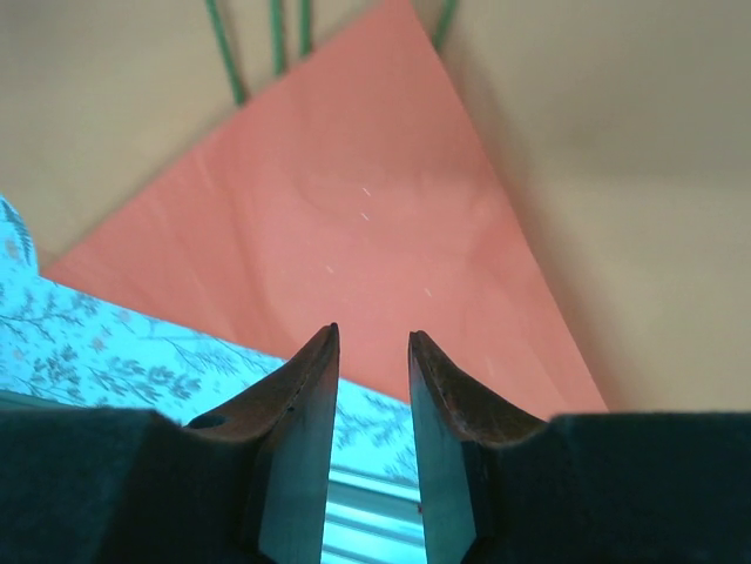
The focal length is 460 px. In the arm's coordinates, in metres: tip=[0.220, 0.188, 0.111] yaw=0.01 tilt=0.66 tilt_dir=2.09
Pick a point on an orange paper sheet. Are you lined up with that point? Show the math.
Orange paper sheet: at (345, 202)
Spot straight below the gripper: (442, 262)
Offset right in the image ≈ -0.054 m
Offset up in the image ≈ 0.028 m
Image right, in the arm's axes = (cos(yaw), sin(yaw)) = (cos(0.01), sin(0.01)) = (1.000, 0.010)
Image up, in the arm's axes = (-sin(yaw), cos(yaw)) = (-0.010, 1.000)
Move = offset right · image right + offset up · image up = -0.054 · (1.000, 0.010) + 0.028 · (-0.010, 1.000) = (-0.054, 0.027) m
Goal = tip + move = (0.220, 0.188) + (-0.054, 0.027) = (0.166, 0.215) m
Distance to move = √((-0.054)² + 0.027²) = 0.060 m
Lined up (within 0.02 m)? 0.060 ≥ 0.02, so no
